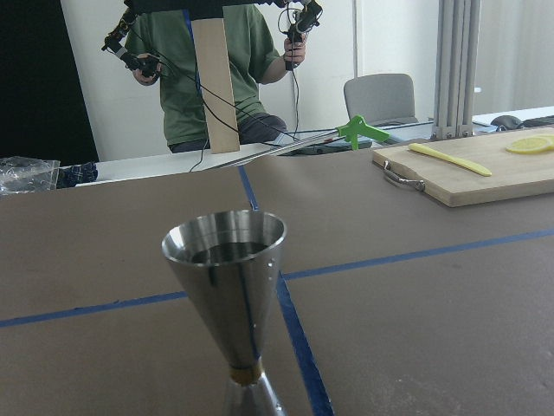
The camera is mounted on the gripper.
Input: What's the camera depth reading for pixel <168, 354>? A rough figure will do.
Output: 267 mm.
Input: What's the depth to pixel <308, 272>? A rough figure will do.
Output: 350 mm.
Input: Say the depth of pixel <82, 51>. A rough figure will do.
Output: 2236 mm.
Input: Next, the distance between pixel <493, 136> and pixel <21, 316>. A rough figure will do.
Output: 690 mm.
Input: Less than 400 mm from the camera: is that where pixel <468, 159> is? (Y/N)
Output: N.
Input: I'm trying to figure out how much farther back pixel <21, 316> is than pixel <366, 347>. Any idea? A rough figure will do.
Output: 70 mm.
